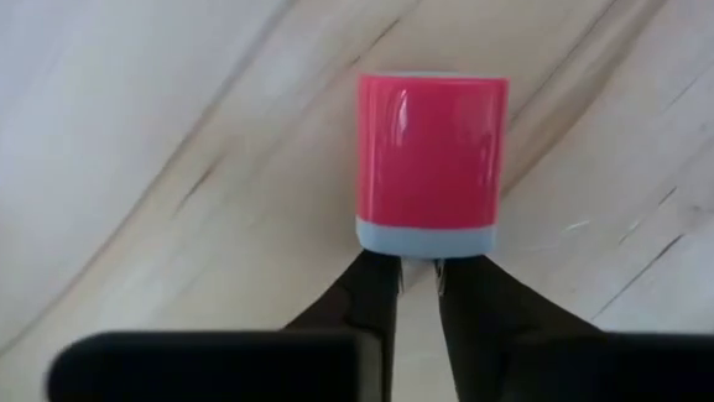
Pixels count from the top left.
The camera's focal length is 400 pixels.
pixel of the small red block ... (431, 153)
